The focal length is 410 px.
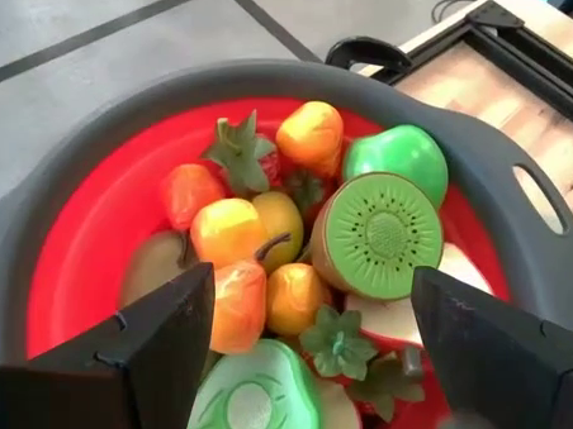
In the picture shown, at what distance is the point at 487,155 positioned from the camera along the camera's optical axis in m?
0.175

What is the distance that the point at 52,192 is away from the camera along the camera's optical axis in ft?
0.493

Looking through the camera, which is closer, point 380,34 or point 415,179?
point 415,179

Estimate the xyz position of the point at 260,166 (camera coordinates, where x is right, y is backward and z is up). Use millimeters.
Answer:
(-11, -180, 21)

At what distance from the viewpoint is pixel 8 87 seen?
1500 millimetres

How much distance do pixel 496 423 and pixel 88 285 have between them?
143 millimetres

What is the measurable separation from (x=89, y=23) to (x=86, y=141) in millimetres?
1904

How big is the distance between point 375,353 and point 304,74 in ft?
0.405

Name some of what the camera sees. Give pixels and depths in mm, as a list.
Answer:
- red bowl (57, 277): 149 mm

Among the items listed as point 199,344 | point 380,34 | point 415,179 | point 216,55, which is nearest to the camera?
point 199,344

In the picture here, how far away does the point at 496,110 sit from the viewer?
51.9 centimetres

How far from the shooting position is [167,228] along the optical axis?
18.2cm

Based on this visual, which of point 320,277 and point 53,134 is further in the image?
point 53,134

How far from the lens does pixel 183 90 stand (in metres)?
0.178

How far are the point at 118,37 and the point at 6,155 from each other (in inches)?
26.88

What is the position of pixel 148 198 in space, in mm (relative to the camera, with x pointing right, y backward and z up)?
(-61, -181, 7)

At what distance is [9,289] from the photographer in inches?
5.15

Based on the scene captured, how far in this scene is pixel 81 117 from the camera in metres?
1.479
